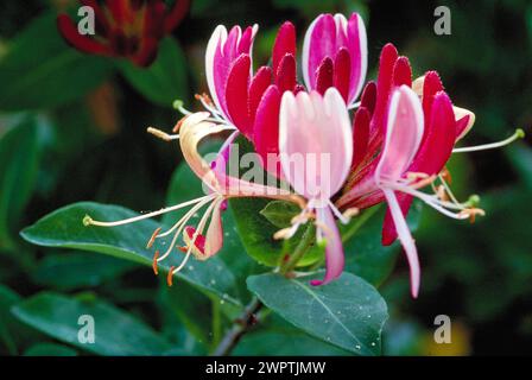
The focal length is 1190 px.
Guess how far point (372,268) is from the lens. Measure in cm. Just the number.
22.6
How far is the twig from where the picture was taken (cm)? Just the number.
21.0
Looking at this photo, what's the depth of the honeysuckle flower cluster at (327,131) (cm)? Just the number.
16.7
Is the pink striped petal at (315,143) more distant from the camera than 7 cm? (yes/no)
Yes
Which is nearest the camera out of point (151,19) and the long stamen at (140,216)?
long stamen at (140,216)
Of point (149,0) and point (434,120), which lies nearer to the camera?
point (434,120)
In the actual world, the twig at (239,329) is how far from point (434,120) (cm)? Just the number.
5.7
